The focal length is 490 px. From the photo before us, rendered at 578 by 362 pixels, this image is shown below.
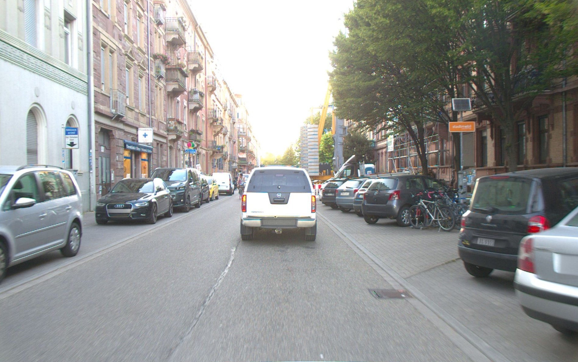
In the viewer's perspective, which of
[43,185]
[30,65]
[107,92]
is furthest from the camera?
[107,92]

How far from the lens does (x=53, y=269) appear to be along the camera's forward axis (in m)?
7.97

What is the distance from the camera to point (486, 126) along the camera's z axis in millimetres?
28330

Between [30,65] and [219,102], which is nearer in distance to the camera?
[30,65]

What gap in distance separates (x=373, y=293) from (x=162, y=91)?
30063 mm

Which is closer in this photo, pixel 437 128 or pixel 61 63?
pixel 61 63

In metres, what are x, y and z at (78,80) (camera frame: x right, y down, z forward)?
(-8.42, -3.84, 19.73)

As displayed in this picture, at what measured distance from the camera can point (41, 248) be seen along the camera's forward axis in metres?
7.99

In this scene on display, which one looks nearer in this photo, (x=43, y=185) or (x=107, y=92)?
(x=43, y=185)

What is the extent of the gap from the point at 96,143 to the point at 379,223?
12.8 m

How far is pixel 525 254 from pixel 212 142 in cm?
5419

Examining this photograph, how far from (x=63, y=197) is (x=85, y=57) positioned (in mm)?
13280

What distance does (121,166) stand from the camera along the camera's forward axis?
2460 cm

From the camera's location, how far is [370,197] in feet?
51.5

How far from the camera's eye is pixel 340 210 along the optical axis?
864 inches

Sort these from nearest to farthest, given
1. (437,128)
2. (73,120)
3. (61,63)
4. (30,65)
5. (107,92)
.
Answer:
(30,65) → (61,63) → (73,120) → (107,92) → (437,128)

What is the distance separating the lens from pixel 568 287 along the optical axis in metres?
3.93

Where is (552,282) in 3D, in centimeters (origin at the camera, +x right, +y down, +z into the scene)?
(221, 81, 412)

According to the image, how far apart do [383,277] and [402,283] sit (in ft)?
1.63

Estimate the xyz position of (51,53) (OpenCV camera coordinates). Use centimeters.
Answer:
(-831, -424, 1731)

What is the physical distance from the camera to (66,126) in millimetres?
17606

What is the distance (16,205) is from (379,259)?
619 cm

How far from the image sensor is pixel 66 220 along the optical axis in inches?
354
